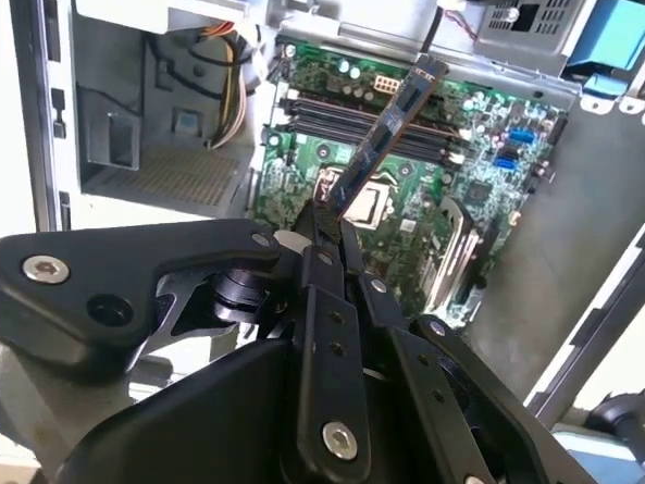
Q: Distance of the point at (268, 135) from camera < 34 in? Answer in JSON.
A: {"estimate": true}
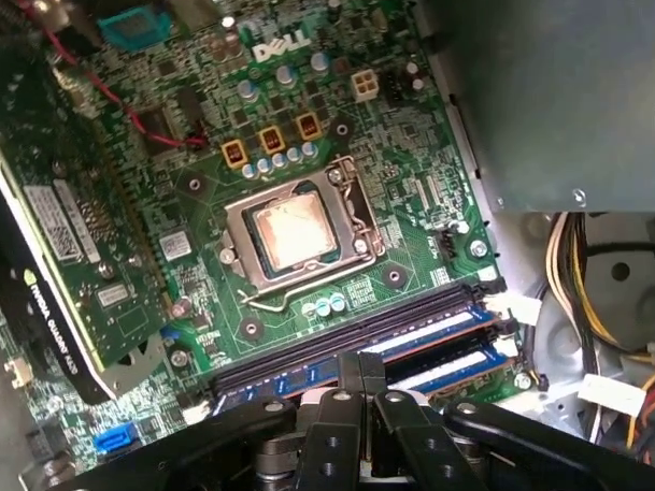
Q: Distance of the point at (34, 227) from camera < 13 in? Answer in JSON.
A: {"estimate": true}
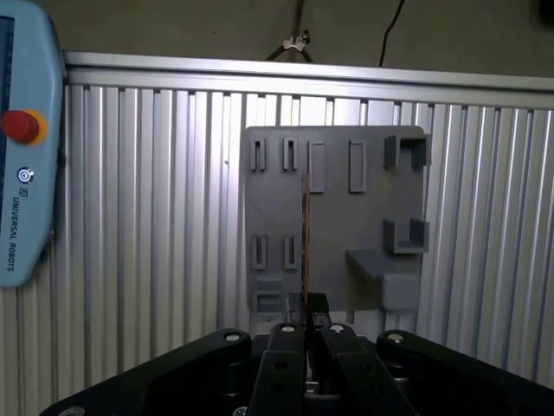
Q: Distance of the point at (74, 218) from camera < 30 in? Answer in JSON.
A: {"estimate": true}
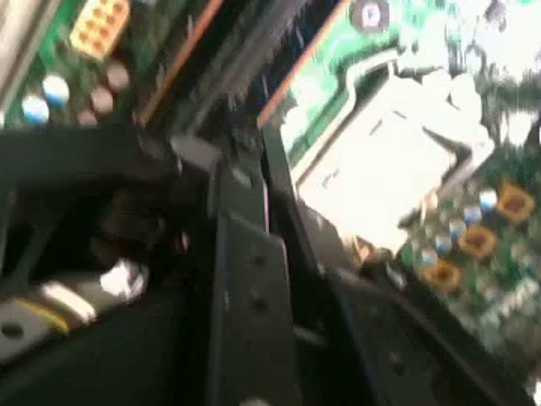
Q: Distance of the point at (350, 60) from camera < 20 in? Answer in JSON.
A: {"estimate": true}
